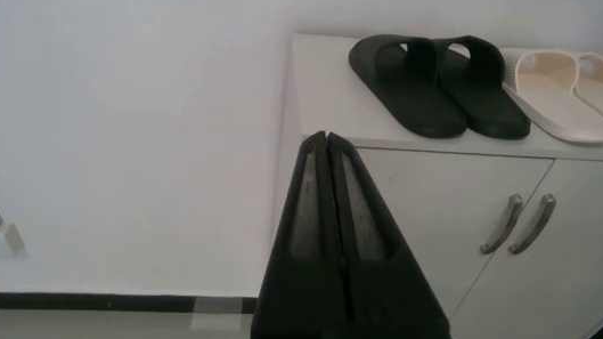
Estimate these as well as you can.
(1) In this picture, how far from the camera is the point at (187, 65), in centimetres?
Solution: 53.8 cm
(2) Which has the larger distance to the camera, the point at (92, 122) or the point at (15, 330)?
Solution: The point at (15, 330)
(3) By what amount is the point at (141, 118) deeper than the point at (363, 43), in centimetres?
Solution: 17.1 cm
(4) What's the depth of the point at (602, 283) in this frame, in centimetres?
Solution: 47.9 cm
(5) the depth at the point at (220, 102), in centimetres?
Solution: 57.5 cm
(6) What distance is there between the point at (602, 283) and the point at (187, 65), in centimetres?
Solution: 63.5 cm
(7) Work out how far the point at (363, 43) is from the point at (220, 102). Answer in centimetres.
Solution: 25.8 cm
